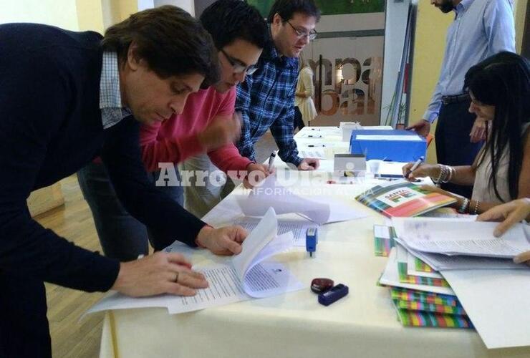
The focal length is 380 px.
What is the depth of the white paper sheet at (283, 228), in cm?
112.0
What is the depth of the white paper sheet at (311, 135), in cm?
285.4
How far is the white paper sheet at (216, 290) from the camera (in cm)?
74.7
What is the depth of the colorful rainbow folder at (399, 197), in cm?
125.1
